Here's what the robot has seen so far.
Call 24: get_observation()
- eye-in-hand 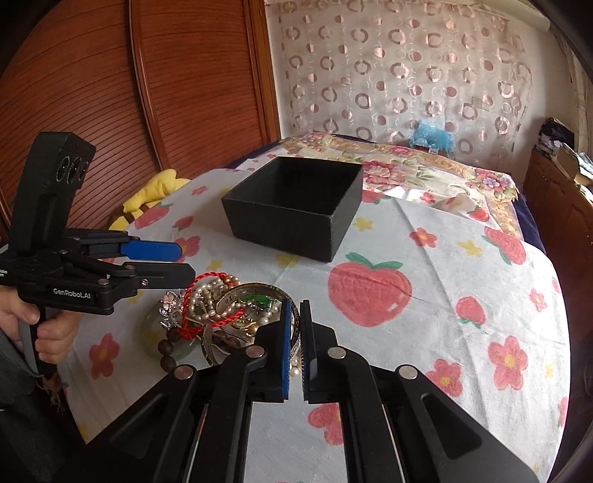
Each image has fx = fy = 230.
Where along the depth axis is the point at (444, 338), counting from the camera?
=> Depth: 15.0 cm.
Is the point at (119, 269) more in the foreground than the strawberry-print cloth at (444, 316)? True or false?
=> True.
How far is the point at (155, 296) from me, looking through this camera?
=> About 21.6 cm.
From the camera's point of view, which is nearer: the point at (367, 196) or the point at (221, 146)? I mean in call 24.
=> Closer: the point at (367, 196)
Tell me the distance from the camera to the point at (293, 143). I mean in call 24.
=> Somewhere near 124.2 cm.
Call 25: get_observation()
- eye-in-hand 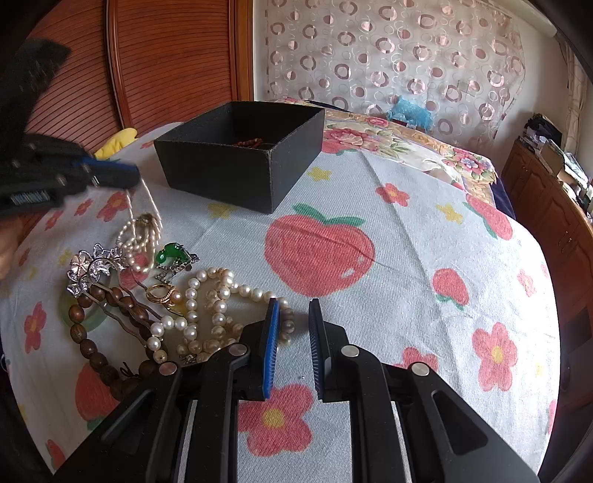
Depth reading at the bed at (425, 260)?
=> The camera is 15.4 cm from the bed at (425, 260).
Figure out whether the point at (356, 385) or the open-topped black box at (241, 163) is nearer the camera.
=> Should be the point at (356, 385).
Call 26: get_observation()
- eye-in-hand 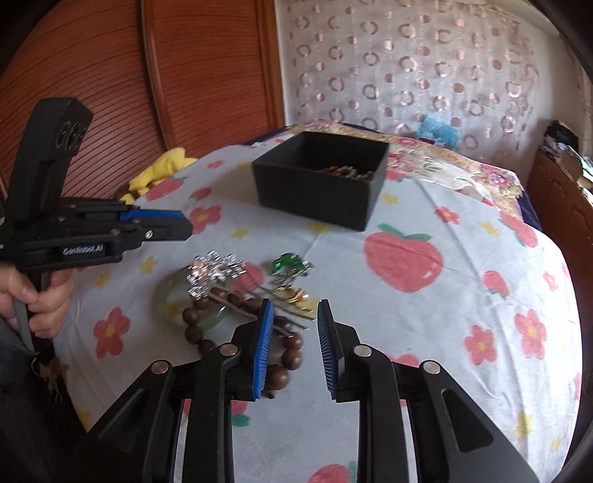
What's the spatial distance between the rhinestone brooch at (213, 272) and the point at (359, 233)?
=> 13.9 cm or so.
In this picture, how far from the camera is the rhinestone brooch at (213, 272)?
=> That's 16.9 cm.
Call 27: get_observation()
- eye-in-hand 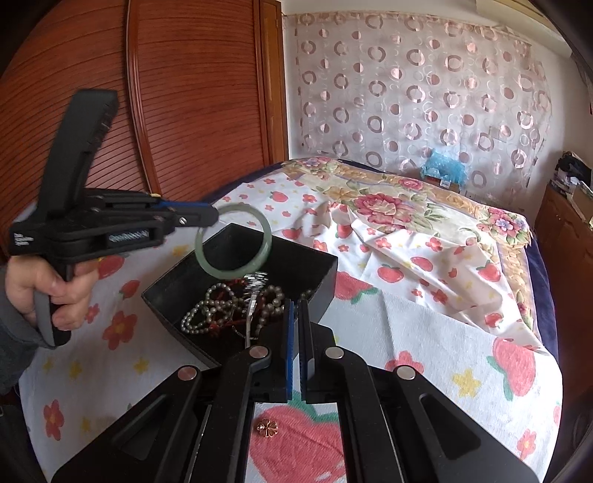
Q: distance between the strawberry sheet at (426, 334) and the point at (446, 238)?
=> Somewhere around 73.0 cm.
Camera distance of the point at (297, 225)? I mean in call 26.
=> Estimated at 23.5 cm.
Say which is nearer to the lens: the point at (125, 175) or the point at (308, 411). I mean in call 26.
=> The point at (308, 411), by the look of it.
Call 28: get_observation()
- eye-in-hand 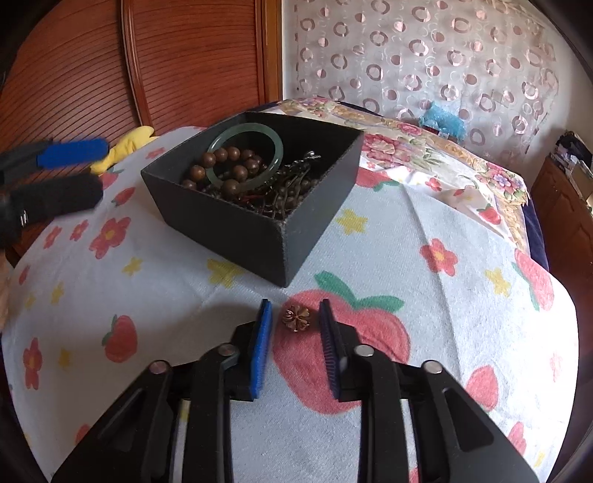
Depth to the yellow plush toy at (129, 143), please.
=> Around 42.8 cm.
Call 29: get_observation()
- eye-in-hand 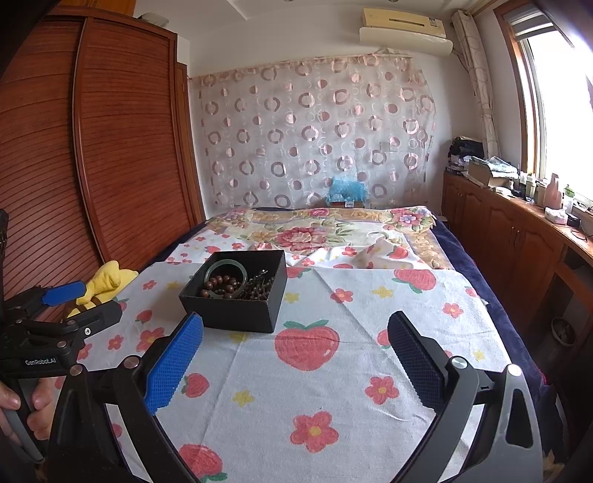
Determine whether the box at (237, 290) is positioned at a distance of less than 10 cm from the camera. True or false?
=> False.
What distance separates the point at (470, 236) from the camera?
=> Its depth is about 138.4 cm.
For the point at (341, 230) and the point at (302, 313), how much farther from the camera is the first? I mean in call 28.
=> Depth difference is 4.2 cm.
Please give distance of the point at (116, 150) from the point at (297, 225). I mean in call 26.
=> Looks like 82.6 cm.
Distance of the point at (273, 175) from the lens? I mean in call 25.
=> 15.5 cm.
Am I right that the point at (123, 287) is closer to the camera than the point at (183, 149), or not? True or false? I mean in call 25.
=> True.
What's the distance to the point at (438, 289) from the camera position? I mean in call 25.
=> The point at (438, 289) sits about 13.8 cm away.
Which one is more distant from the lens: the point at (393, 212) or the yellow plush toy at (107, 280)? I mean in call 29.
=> The farther one is the point at (393, 212).
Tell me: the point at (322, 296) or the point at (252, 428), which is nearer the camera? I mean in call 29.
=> The point at (252, 428) is in front.
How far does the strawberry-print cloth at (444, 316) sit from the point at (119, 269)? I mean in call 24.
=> That's roughly 24.8 cm.
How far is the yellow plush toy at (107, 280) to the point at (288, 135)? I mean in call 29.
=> About 187.2 cm apart.
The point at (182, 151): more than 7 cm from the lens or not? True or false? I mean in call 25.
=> True.
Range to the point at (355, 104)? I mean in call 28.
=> Looks like 164.9 cm.
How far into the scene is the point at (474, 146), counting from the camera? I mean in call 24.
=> 131.0 cm from the camera.
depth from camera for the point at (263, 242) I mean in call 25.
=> About 16.3 cm from the camera.
